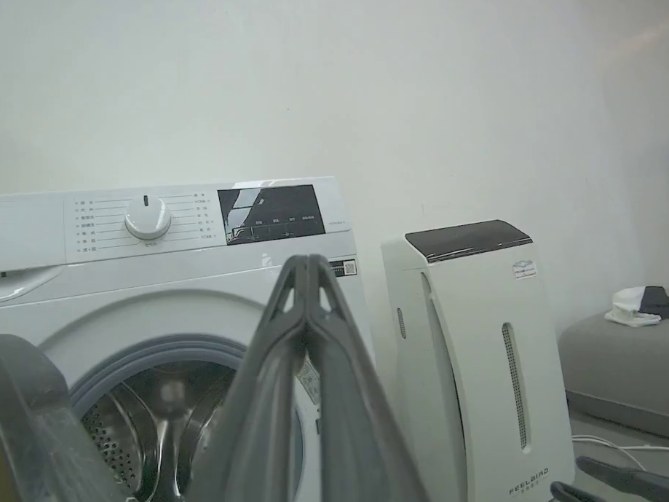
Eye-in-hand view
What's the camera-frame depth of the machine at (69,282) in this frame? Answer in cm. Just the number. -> 41
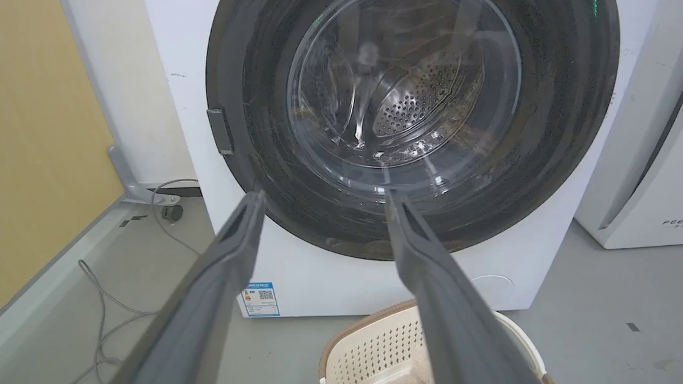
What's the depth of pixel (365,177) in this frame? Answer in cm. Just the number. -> 50
